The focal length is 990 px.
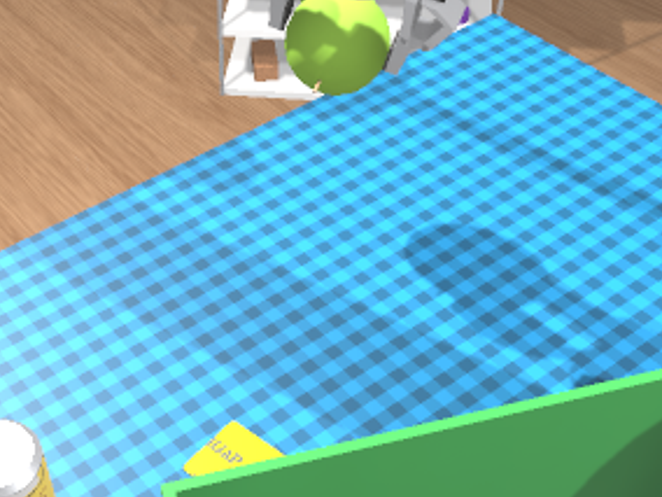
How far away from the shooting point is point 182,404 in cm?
69.4

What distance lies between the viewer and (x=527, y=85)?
3.278ft

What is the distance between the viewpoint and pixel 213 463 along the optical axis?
2.158 feet

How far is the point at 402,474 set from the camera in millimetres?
497

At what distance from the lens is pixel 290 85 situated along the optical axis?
243.6cm

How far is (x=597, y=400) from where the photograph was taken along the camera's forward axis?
0.51m

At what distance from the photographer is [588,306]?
78.7 centimetres

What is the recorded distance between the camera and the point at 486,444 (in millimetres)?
502
